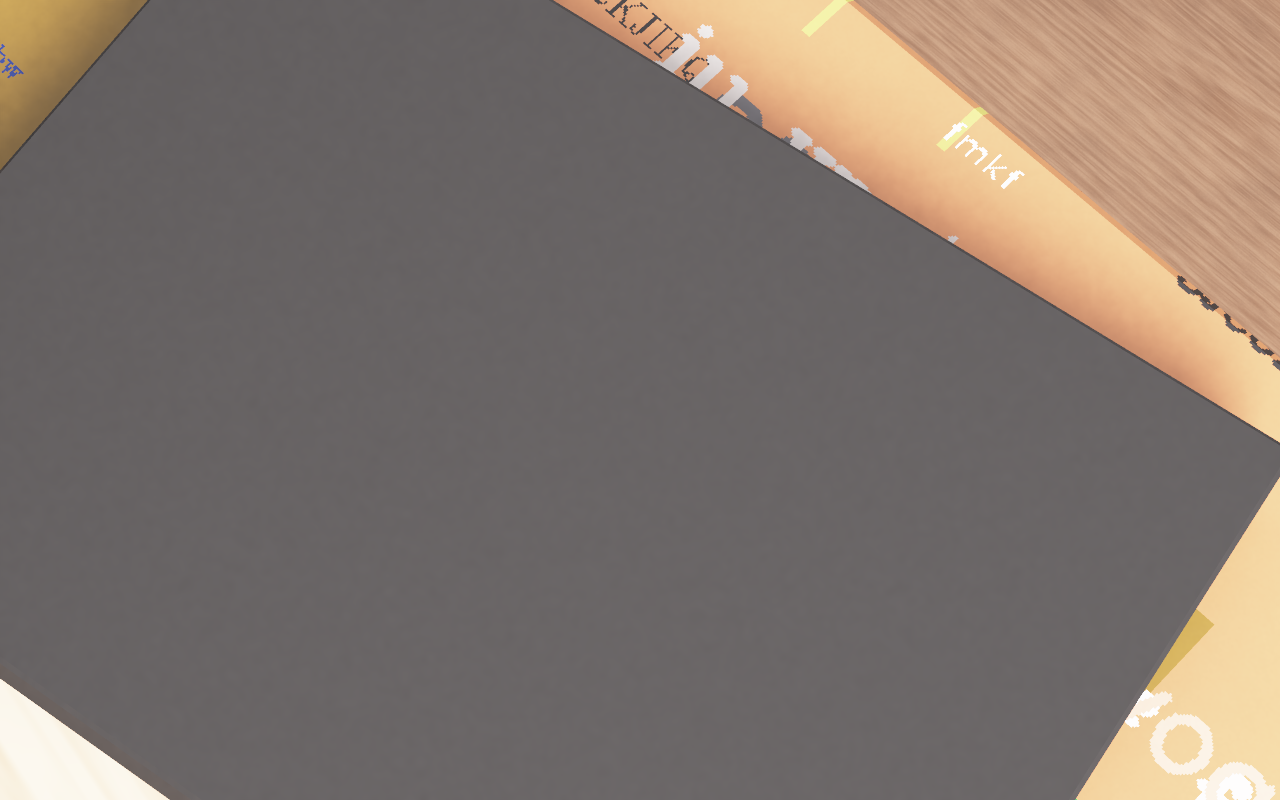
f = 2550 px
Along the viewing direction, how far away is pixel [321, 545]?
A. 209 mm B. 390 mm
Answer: B.
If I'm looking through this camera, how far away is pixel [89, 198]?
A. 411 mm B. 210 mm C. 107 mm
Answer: A.
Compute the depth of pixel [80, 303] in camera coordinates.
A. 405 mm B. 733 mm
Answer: A.
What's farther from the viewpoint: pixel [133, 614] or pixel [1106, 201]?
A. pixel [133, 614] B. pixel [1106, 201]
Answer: B.
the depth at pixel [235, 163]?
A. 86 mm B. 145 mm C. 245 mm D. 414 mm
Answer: D.
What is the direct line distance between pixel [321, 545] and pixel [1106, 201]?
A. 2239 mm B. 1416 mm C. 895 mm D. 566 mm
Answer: C.
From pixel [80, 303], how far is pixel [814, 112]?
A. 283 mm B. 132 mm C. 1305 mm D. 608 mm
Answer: B.
